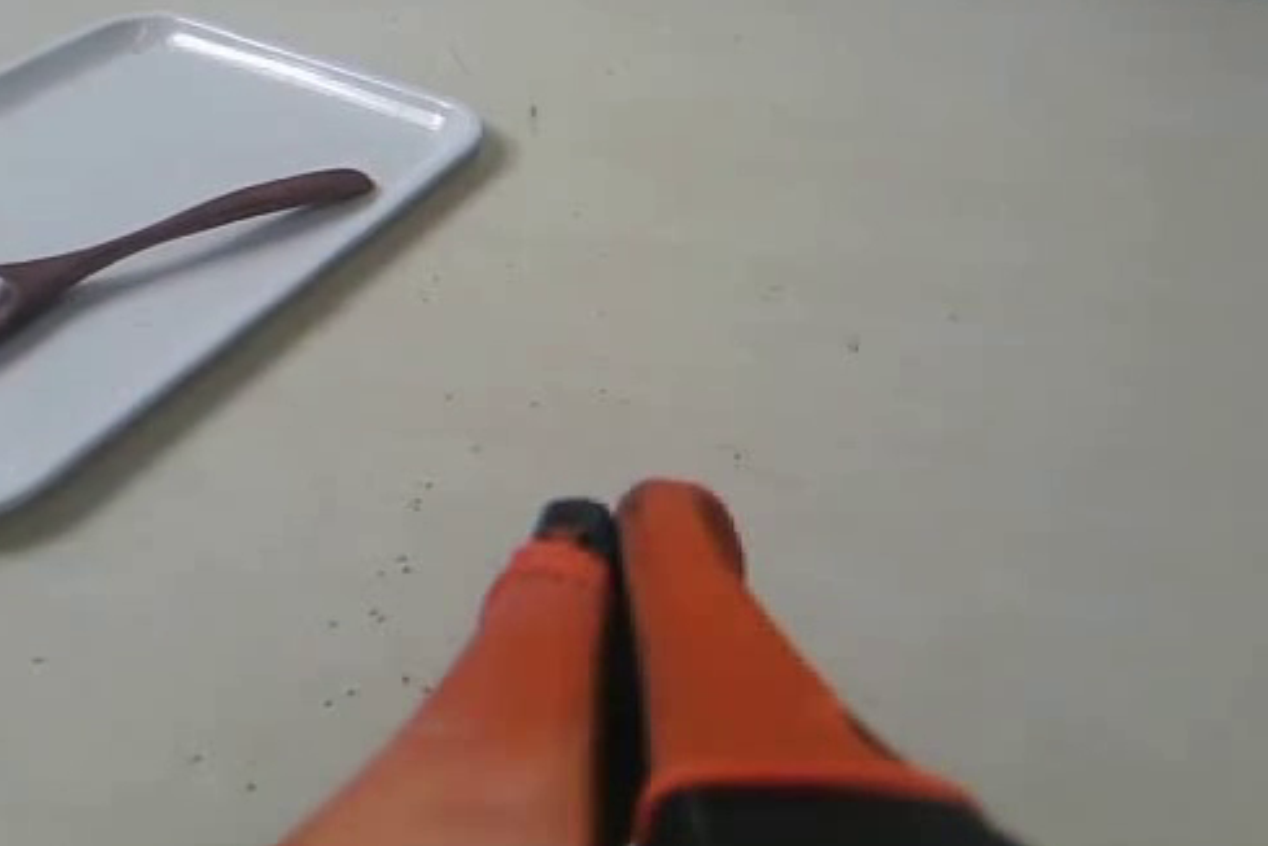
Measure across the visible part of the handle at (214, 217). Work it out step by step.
Real size ≈ 10.3 cm
Edges: (73, 259), (364, 173)
Apparent size = sqrt((364 - 73)^2 + (259 - 173)^2) = 303 px
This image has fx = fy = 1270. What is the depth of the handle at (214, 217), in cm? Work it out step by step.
Distance from the camera = focal length * real size / apparent size = 1270 * 10.3 / 303 = 43.2 cm
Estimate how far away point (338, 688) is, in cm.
30.2
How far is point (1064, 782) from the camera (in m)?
0.289
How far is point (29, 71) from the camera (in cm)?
52.4
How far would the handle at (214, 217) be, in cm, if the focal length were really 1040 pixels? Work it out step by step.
Distance from the camera = focal length * real size / apparent size = 1040 * 10.3 / 303 = 35.4 cm
